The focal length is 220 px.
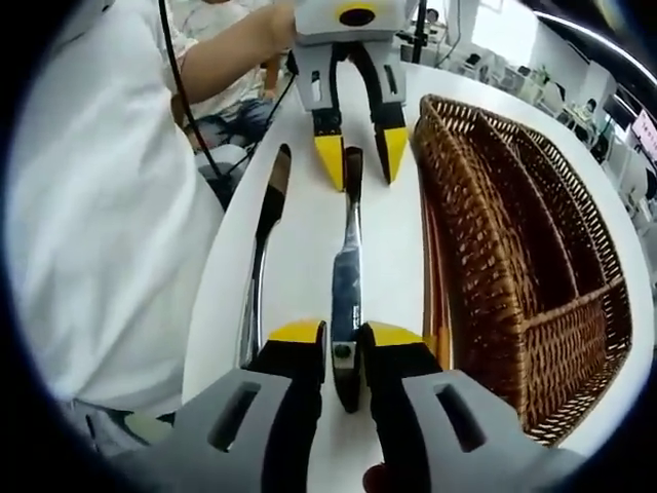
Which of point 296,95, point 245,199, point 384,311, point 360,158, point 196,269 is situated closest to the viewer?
point 384,311

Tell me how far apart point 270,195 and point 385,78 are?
0.140 m

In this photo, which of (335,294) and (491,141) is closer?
(335,294)

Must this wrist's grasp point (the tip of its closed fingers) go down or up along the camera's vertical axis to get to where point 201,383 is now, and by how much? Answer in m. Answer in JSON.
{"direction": "down", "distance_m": 0.040}

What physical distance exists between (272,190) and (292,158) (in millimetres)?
49

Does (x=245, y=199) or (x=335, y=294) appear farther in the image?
(x=245, y=199)

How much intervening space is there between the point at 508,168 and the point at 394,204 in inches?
5.25

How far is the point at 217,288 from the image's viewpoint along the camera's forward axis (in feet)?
0.439

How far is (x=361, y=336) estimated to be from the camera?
0.119 meters

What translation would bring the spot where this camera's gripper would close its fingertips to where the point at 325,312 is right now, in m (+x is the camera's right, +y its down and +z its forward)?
(-0.018, -0.006, 0.004)

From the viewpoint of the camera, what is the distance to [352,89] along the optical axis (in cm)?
34.6

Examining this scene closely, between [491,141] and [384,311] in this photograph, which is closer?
[384,311]

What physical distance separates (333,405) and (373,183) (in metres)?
0.183

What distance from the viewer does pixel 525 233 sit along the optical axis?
0.142 meters

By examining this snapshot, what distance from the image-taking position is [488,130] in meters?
0.192

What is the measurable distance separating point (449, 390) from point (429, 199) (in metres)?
0.163

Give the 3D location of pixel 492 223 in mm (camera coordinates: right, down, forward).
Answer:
(90, -6, 104)

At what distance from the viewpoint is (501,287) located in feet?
0.293

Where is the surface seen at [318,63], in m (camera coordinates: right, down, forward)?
(-0.015, -0.134, 0.132)

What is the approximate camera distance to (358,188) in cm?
19.4

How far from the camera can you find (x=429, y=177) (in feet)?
0.639

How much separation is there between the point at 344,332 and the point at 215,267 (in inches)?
4.06

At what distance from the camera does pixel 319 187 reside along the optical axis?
193 millimetres

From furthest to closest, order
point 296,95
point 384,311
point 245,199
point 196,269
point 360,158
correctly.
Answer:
point 296,95, point 360,158, point 245,199, point 196,269, point 384,311

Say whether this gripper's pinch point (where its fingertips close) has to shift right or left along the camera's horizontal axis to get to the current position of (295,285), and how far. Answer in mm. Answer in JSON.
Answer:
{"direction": "left", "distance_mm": 39}

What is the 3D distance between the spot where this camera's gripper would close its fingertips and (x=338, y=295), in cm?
2.2

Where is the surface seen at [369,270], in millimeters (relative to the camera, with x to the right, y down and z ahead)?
(22, 26, 150)
